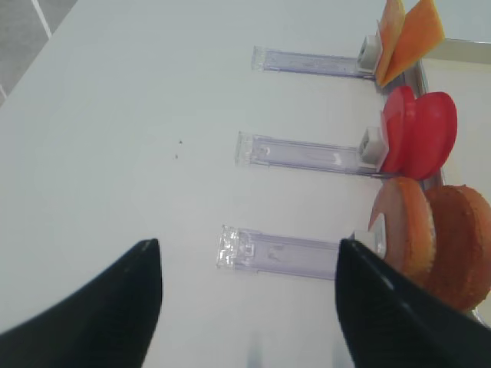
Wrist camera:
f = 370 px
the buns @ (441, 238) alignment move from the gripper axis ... right: 141 mm, down: 78 mm
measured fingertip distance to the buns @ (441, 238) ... 208 mm
